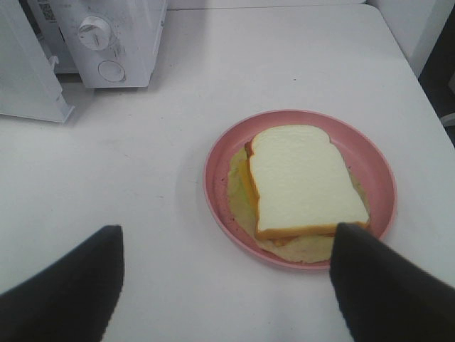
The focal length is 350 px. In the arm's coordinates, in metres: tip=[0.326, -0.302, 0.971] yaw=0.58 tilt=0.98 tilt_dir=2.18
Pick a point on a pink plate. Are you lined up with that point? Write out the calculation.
Pink plate: at (368, 165)
Spot straight below the gripper: below the picture
Error right in the picture ≈ 0.164 m
Error up in the picture ≈ 0.190 m
Picture right, in the arm's axes = (cos(yaw), sin(yaw)) = (cos(0.58), sin(0.58)) = (0.836, 0.548)
Picture up, in the arm's axes = (-sin(yaw), cos(yaw)) = (-0.548, 0.836)
Move = error right · picture right + error up · picture up = 0.164 · (0.836, 0.548) + 0.190 · (-0.548, 0.836) = (0.033, 0.249) m
Goal = tip + move = (0.326, -0.302) + (0.033, 0.249) = (0.359, -0.053) m
Distance to move = √(0.033² + 0.249²) = 0.251 m
Lined up (within 0.02 m)? 0.251 ≥ 0.02, so no
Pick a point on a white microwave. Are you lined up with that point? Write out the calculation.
White microwave: at (104, 40)
Spot straight below the gripper: below the picture
Error right in the picture ≈ -0.152 m
Error up in the picture ≈ 0.329 m
Picture right, in the arm's axes = (cos(yaw), sin(yaw)) = (cos(0.58), sin(0.58)) = (0.836, 0.548)
Picture up, in the arm's axes = (-sin(yaw), cos(yaw)) = (-0.548, 0.836)
Move = error right · picture right + error up · picture up = -0.152 · (0.836, 0.548) + 0.329 · (-0.548, 0.836) = (-0.307, 0.192) m
Goal = tip + move = (0.326, -0.302) + (-0.307, 0.192) = (0.019, -0.110) m
Distance to move = √((-0.307)² + 0.192²) = 0.362 m
Lined up (within 0.02 m)? 0.362 ≥ 0.02, so no
